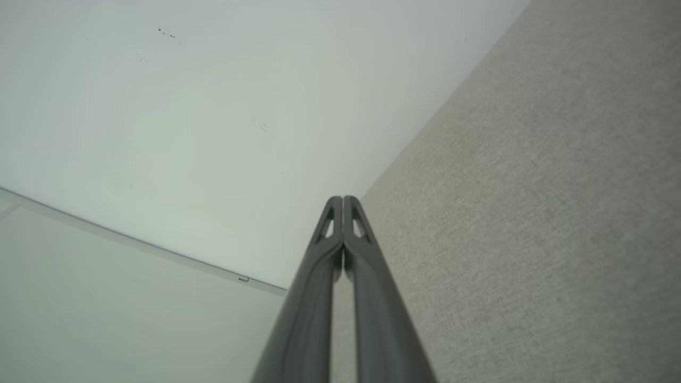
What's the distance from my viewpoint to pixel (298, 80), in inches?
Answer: 22.2 inches.
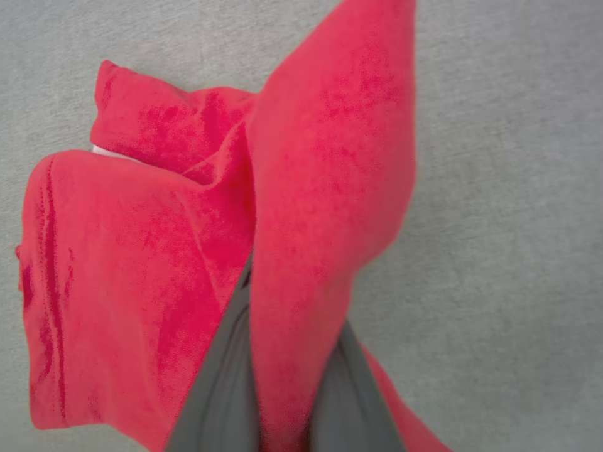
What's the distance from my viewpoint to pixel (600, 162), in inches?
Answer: 5.6 inches.
